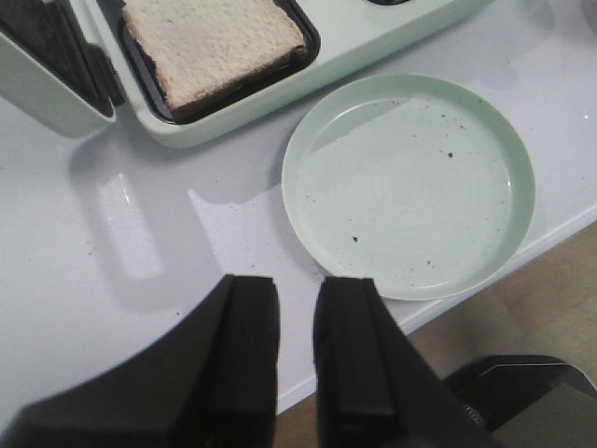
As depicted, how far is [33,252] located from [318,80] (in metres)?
0.26

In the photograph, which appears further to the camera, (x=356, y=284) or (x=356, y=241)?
(x=356, y=241)

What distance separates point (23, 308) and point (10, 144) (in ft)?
0.48

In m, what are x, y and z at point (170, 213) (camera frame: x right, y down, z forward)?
(-0.103, 0.008, 0.365)

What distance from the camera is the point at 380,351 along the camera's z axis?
85 mm

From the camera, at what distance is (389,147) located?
0.37 meters

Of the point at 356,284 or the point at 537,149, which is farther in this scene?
the point at 537,149

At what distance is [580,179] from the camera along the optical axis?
13.84 inches

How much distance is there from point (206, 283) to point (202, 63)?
0.16 meters

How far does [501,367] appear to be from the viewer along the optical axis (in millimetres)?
961

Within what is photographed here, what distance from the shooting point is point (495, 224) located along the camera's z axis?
1.108 ft

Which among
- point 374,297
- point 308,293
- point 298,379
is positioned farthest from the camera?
point 308,293

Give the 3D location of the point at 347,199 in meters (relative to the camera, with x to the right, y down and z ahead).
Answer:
(0.037, -0.003, 0.354)

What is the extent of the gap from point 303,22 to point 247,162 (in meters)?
0.12

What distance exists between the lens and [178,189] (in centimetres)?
37.2

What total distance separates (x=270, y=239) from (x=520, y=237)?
0.18 metres

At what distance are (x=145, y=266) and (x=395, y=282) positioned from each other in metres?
0.19

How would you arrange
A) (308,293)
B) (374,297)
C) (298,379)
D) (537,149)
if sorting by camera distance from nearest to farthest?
(374,297)
(298,379)
(308,293)
(537,149)

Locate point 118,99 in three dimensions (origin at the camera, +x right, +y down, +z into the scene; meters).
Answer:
(-0.127, -0.073, 0.323)

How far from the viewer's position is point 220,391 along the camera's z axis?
74 mm

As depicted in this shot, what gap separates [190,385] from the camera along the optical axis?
0.07 metres

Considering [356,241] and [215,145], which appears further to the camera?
[215,145]

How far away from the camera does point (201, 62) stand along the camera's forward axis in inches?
12.99
